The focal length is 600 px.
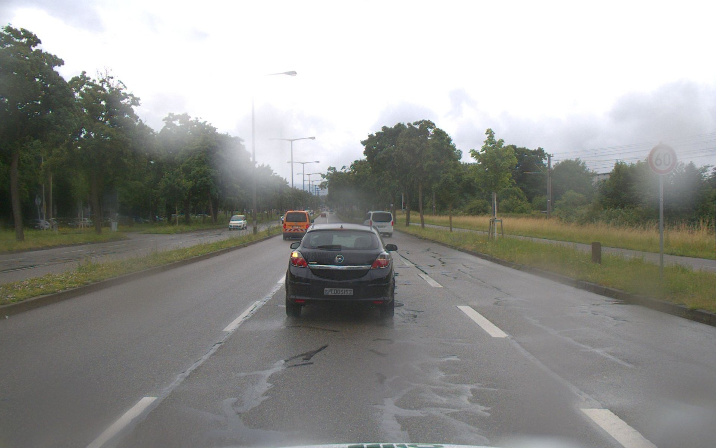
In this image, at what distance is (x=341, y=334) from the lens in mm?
8224

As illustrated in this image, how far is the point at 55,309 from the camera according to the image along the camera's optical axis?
986 centimetres

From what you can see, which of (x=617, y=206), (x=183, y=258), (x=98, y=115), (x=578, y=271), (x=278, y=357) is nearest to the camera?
(x=278, y=357)

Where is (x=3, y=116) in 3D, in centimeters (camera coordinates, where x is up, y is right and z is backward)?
(559, -2046, -3416)

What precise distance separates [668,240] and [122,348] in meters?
24.4

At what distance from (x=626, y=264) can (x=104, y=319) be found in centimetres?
1279

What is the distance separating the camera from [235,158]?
77.2 meters

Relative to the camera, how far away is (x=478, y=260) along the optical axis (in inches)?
865

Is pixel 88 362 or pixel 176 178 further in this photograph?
pixel 176 178

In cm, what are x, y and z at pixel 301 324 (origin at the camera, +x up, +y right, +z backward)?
(-137, -86, -828)

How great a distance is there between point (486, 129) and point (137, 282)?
19919 millimetres

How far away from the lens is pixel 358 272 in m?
8.31

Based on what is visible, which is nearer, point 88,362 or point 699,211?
point 88,362

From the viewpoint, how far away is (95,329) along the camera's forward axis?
8080 millimetres

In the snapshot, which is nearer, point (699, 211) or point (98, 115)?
point (699, 211)

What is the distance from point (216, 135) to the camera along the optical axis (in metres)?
79.2

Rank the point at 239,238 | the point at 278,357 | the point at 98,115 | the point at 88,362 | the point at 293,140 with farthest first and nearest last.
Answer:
the point at 293,140
the point at 98,115
the point at 239,238
the point at 278,357
the point at 88,362

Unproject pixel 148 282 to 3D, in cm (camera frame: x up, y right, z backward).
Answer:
(-135, -490, -1373)

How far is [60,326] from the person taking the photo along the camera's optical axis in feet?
27.1

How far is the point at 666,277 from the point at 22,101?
31.4 m

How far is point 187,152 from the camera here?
254ft

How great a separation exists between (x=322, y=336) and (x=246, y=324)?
3.56 feet

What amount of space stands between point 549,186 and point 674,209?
37.0 m
